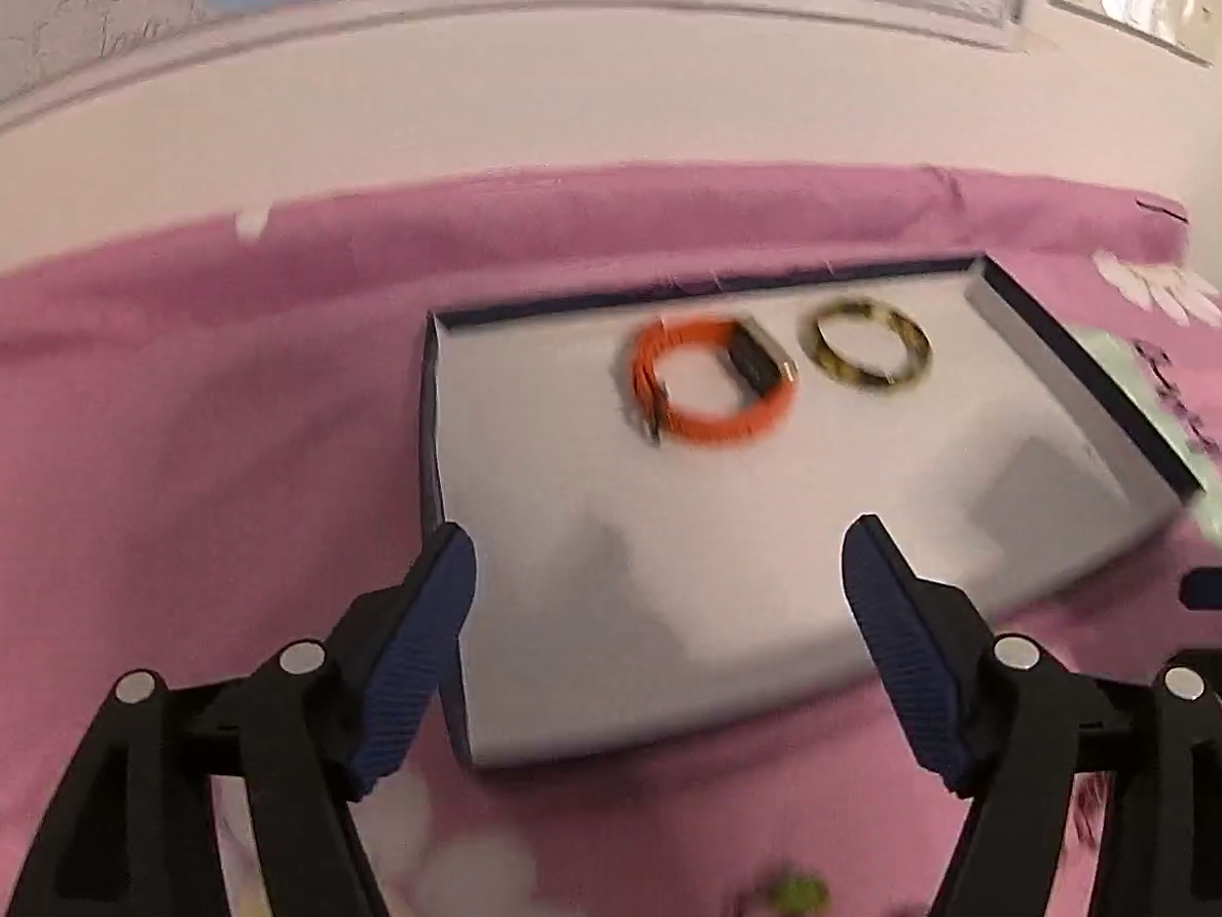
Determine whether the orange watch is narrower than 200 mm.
yes

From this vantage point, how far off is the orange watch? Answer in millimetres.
around 260 mm

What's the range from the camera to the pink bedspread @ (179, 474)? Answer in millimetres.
around 206 mm

